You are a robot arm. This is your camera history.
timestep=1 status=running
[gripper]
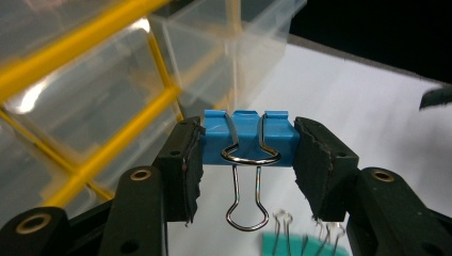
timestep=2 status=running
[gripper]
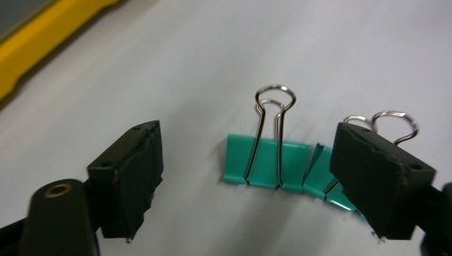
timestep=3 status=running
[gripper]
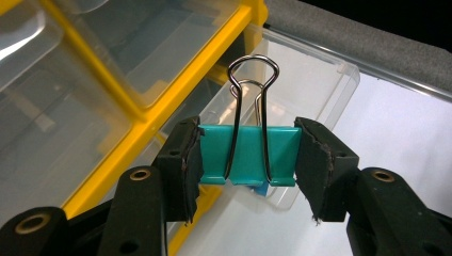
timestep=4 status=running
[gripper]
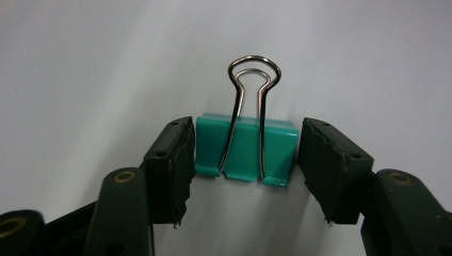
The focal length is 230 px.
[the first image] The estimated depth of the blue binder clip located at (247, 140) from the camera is 9.1 cm.
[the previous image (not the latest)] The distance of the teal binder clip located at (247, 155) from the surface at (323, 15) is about 142.1 cm.
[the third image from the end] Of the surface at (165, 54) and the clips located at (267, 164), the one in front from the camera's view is the clips located at (267, 164).
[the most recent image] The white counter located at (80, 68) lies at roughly 13.0 cm from the camera.
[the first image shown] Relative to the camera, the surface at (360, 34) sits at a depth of 114.7 cm.
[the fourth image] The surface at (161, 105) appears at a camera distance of 12.1 cm.
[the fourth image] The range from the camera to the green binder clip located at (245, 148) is 9.8 cm.
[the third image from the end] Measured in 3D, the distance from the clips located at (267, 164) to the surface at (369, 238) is 6.3 cm.
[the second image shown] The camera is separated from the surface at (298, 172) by 12.1 cm.
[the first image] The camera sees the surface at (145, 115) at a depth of 23.5 cm.
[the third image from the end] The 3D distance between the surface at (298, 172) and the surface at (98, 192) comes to 9.3 cm.
